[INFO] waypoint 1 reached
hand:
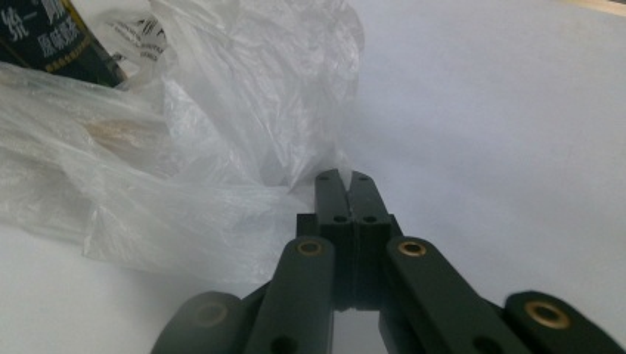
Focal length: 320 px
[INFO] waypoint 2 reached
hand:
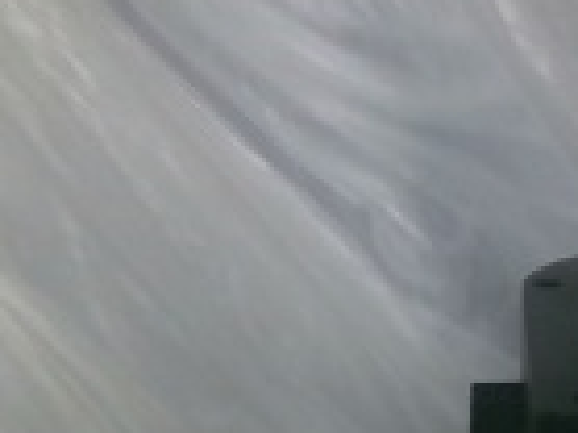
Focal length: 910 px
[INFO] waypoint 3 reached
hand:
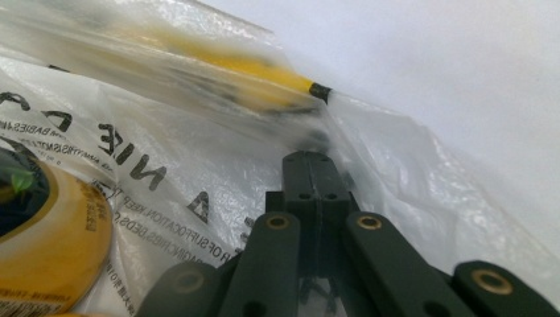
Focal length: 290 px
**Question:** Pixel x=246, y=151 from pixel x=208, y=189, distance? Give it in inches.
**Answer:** about 0.9 inches

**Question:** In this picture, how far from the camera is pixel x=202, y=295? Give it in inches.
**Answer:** about 2.1 inches

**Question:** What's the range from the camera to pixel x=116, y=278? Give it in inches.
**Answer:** about 3.6 inches

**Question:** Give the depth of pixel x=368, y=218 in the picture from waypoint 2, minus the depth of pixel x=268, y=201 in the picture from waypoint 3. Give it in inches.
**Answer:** 1.1 inches

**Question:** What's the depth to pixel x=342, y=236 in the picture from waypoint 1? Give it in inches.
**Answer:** about 3.2 inches

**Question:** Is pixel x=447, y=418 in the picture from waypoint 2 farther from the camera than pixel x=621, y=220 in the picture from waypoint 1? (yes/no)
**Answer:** no

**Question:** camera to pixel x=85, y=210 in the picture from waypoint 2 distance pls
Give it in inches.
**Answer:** about 4.4 inches

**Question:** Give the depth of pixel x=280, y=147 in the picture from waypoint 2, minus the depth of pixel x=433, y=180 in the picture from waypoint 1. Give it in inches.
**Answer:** -2.0 inches

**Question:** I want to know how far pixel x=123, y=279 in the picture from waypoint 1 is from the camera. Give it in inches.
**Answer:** about 5.4 inches

